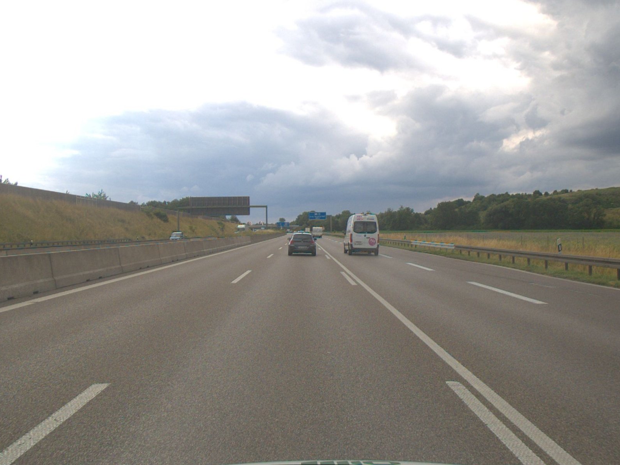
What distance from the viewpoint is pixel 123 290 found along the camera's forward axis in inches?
655

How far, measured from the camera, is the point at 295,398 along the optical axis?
600 cm

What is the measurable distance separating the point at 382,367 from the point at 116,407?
312 cm

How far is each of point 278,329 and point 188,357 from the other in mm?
2396

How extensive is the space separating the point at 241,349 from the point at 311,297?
22.3 ft

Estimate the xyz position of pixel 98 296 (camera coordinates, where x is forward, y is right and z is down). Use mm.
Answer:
(15124, -5087, 1469)

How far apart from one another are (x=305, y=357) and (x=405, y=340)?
78.3 inches

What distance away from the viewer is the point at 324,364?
756cm

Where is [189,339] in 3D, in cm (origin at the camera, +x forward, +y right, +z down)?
(916, -176, 149)

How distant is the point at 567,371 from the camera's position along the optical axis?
730 centimetres

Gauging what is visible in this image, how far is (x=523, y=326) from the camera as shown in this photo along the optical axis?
35.1 ft

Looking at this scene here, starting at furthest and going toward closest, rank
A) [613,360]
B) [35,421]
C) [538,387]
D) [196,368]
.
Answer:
[613,360]
[196,368]
[538,387]
[35,421]

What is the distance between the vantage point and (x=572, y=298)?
15.5 meters

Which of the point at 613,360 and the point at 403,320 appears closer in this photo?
the point at 613,360

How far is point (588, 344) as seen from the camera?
900 cm

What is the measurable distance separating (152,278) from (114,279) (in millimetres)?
1195

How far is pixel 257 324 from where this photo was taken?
34.9 feet

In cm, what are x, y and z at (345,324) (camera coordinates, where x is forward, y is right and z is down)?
(1081, 62, 152)

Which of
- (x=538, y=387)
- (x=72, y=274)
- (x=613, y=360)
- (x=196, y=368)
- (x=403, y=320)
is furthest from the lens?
(x=72, y=274)

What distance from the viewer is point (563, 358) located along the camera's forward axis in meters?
7.99

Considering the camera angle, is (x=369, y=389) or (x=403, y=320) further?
(x=403, y=320)

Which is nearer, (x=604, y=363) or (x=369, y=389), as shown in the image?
(x=369, y=389)

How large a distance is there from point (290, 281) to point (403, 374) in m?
13.1
